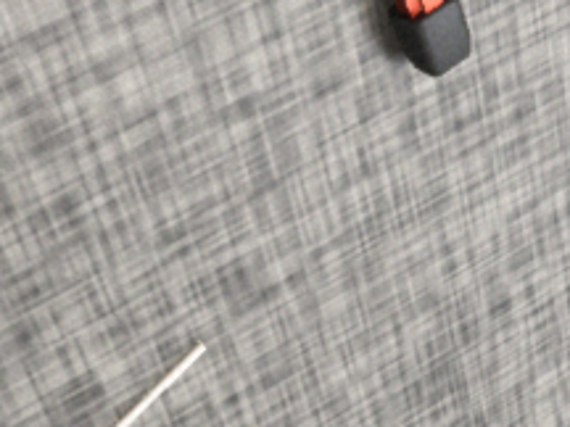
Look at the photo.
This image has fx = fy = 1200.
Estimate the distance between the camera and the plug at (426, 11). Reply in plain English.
The camera is 31.2 centimetres from the plug at (426, 11).
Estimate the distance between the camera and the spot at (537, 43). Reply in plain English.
The camera is 35.5 centimetres from the spot at (537, 43).
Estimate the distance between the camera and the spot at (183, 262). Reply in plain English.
The camera is 32.4 centimetres from the spot at (183, 262).
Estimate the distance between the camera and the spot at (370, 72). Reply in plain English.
The camera is 32.8 centimetres from the spot at (370, 72).
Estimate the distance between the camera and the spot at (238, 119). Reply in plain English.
The camera is 31.3 centimetres from the spot at (238, 119).
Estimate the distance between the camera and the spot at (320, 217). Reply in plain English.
The camera is 34.2 centimetres from the spot at (320, 217).
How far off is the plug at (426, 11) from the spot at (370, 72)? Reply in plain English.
Looks like 2.5 centimetres.
